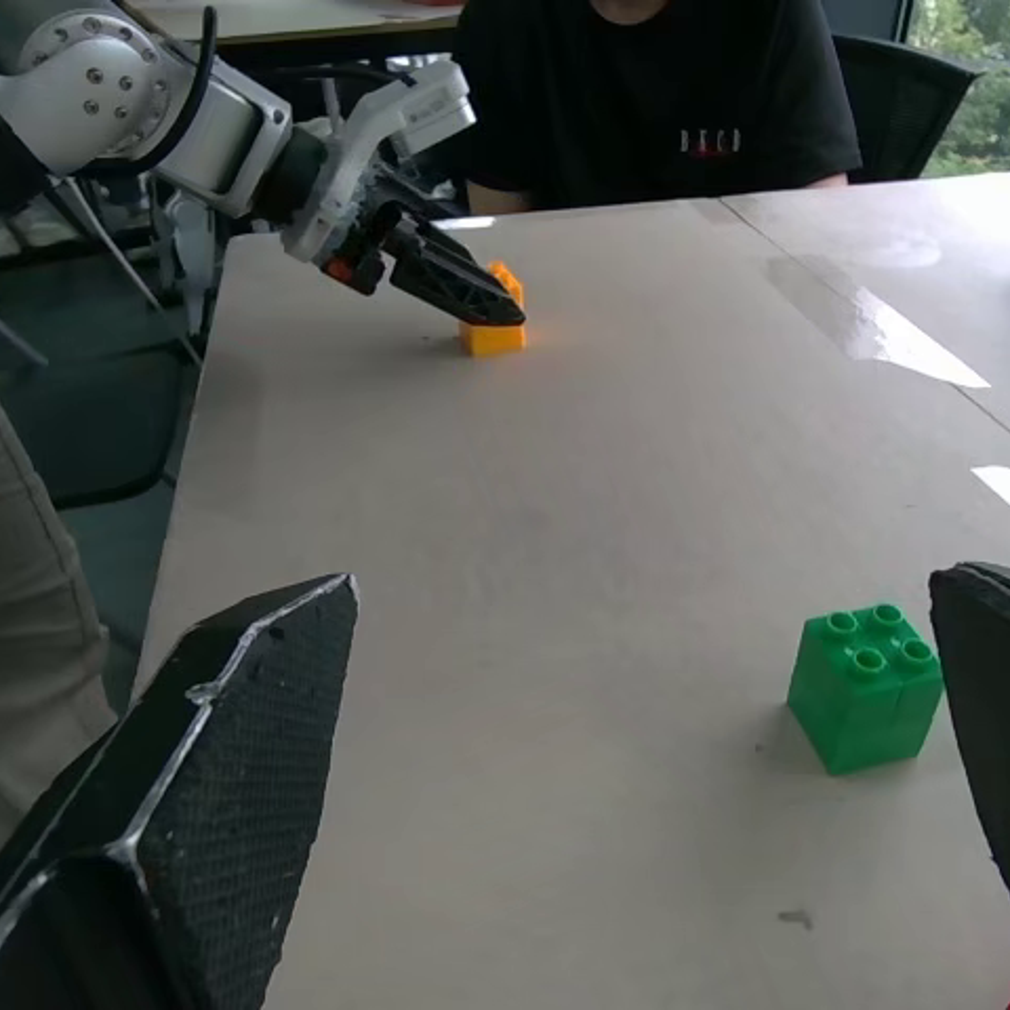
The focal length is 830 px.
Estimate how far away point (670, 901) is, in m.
0.21
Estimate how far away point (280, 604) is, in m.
0.08
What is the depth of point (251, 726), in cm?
7.1
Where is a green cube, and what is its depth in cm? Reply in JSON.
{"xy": [865, 684], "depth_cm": 22.3}
